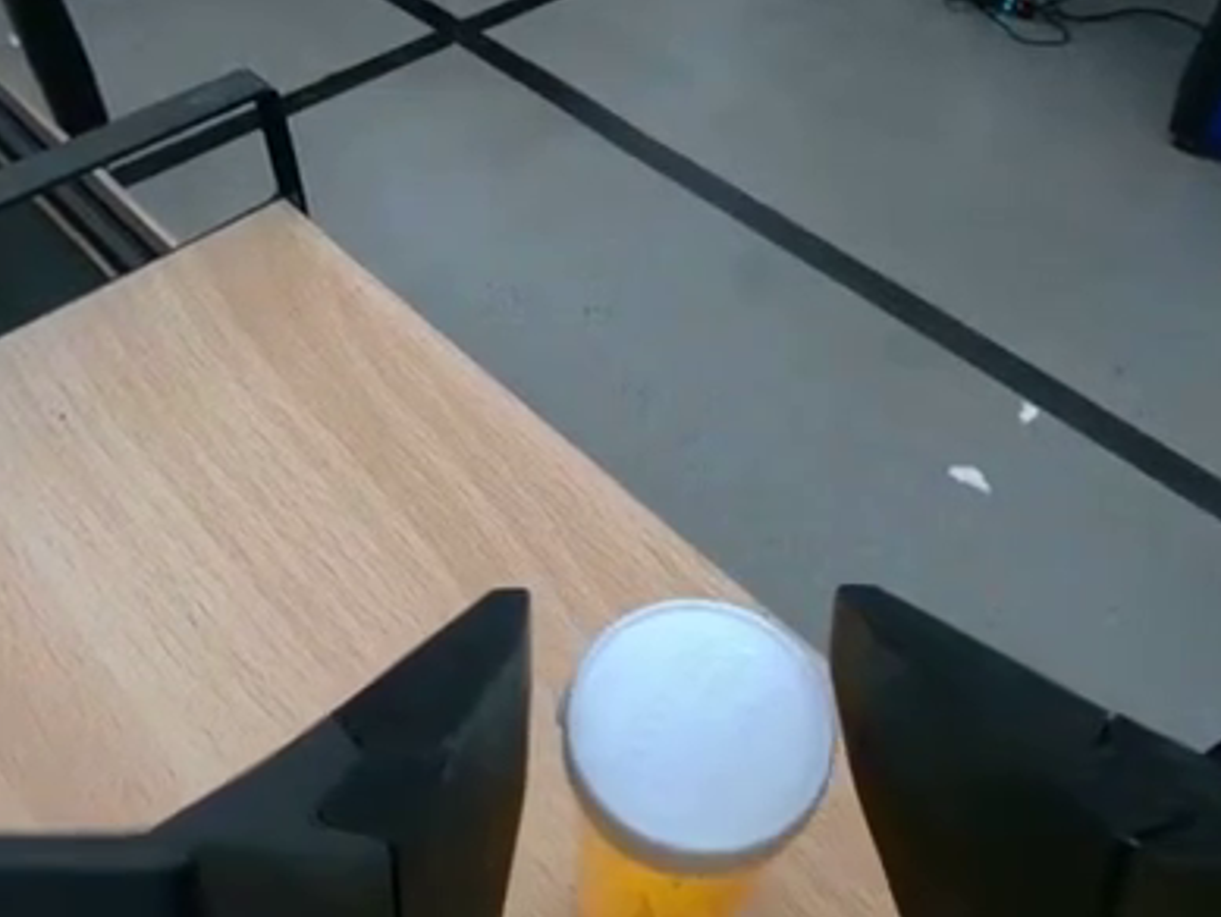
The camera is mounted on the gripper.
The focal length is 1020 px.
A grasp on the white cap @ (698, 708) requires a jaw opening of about 2.5 cm.
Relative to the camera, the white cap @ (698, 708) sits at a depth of 9.7 cm.
